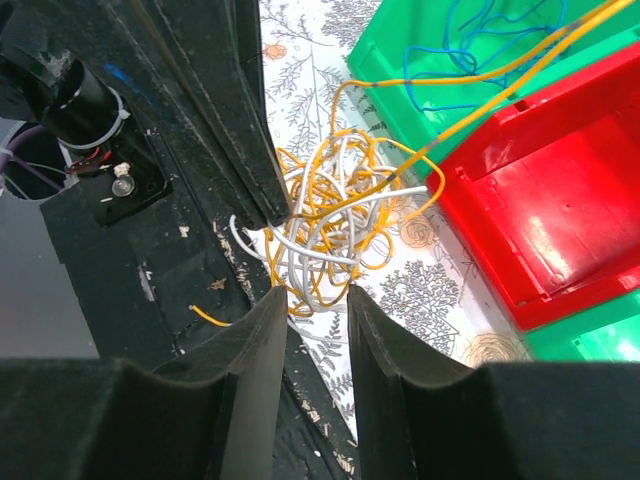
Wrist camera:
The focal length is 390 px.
Input: How far would I have to move to get from the surface at [50, 250] to the surface at [543, 19] in a straight line in centimetres?
Output: 45.9 centimeters.
Input: How far does the surface at [97, 287] sit from the surface at [594, 123] in centimetres?
Output: 41.6 centimeters.
Input: So how far away from us is the surface at [385, 442] in this picture in centimetres?
Output: 6.4 centimeters.
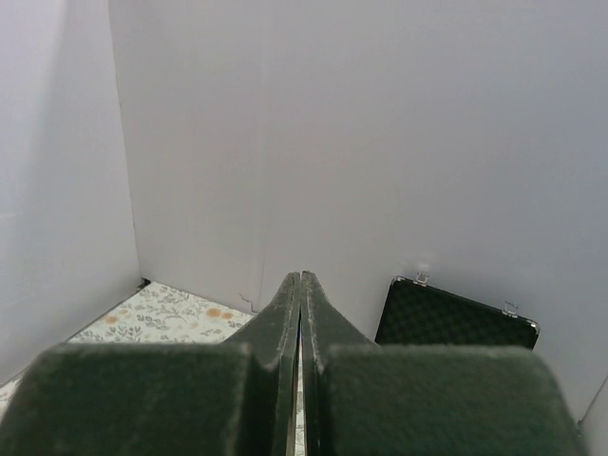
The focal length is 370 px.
Input: How far would I have to move to get from the surface at [526, 394] to the surface at [126, 212] in a straight line in centimetres?
Output: 112.1 centimeters.
Input: How far does the surface at [483, 22] sit from the surface at [314, 201] in centimetres?
Output: 46.1 centimeters.
Input: So how far away from us is the surface at [61, 299] in this picture in centimetres?
Output: 89.4 centimeters.
